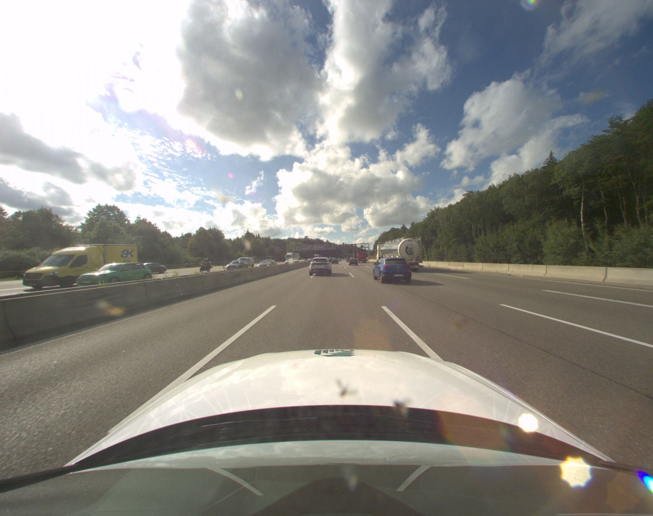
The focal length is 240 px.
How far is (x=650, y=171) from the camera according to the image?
32.7 metres

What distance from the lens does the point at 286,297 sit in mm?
9623

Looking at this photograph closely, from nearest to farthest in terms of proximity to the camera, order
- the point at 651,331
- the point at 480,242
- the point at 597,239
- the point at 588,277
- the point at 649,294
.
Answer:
the point at 651,331, the point at 649,294, the point at 588,277, the point at 597,239, the point at 480,242

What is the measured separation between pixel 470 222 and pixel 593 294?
62.5m

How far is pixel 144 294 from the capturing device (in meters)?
8.29

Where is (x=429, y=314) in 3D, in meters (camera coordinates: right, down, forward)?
(2.61, 1.51, 6.44)

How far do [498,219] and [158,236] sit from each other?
7450 cm

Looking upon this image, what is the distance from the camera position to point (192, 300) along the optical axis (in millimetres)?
9120

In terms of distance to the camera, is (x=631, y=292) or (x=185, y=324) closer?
(x=185, y=324)

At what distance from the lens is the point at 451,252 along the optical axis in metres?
61.0

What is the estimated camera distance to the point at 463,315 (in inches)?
245

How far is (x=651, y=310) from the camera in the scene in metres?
6.51

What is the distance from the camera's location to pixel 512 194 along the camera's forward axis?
4900cm

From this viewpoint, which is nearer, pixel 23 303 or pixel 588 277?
pixel 23 303

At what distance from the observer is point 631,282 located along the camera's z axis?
11429mm

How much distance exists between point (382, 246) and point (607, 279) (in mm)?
25280

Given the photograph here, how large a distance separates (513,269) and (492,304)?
14908mm

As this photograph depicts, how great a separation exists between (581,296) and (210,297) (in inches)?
547

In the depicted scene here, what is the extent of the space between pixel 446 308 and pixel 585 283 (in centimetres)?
1106

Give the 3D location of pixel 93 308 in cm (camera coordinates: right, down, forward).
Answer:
(-633, 137, 649)

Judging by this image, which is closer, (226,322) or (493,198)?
(226,322)

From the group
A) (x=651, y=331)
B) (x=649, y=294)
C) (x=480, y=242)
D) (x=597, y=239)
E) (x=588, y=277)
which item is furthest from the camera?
(x=480, y=242)

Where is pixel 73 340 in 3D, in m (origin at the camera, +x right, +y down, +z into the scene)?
(-4.98, 1.61, 4.73)
